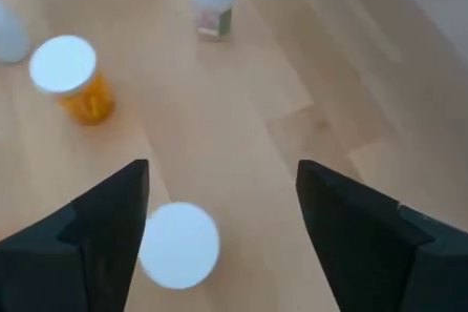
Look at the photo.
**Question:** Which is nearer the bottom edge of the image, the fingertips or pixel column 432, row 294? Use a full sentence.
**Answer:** Pixel column 432, row 294 is nearer the bottom of the image than the fingertips.

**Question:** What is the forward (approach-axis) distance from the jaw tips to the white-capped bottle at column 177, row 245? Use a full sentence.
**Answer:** Measured along the approach axis, the fingertips are short of the white-capped bottle at column 177, row 245 by 5.3 cm.

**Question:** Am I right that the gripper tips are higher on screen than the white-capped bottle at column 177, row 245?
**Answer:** Yes.

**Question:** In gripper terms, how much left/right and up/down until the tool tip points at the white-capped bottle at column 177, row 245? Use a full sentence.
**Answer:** To aim the arm at the white-capped bottle at column 177, row 245, jog it 2.0 cm to the left and 6.9 cm down.

